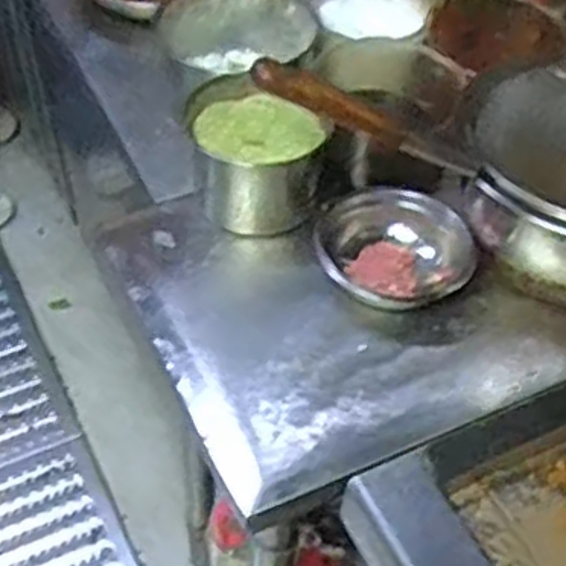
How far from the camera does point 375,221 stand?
96.3 centimetres

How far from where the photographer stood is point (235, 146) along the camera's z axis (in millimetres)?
978

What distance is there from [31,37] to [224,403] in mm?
1385

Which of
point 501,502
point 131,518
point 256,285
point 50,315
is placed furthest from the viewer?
point 50,315

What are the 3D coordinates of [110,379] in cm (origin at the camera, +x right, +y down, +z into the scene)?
(-32.6, 18.3, 171.7)

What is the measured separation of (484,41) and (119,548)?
981 millimetres

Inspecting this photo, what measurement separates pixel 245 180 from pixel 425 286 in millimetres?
218

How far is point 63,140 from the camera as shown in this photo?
190.1 cm

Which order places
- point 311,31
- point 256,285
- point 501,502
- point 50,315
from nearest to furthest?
point 501,502, point 256,285, point 311,31, point 50,315

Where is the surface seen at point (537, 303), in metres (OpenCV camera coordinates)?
(0.256, 0.021, 0.905)

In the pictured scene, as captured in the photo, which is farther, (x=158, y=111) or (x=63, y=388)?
(x=63, y=388)

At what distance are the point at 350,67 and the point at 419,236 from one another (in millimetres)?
258

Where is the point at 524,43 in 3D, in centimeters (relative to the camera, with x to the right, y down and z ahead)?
(30.3, -30.0, 115.1)

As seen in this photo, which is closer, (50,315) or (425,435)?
(425,435)

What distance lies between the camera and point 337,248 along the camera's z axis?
0.960 metres

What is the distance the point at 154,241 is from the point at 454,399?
0.356 meters

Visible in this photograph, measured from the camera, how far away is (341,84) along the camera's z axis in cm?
109.7

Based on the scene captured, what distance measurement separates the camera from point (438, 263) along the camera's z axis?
3.053 feet

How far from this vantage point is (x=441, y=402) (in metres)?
0.855

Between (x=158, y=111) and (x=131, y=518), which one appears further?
(x=131, y=518)

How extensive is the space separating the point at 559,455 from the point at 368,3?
59.6 centimetres

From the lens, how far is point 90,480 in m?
1.618

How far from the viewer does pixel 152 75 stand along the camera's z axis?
114.3 cm
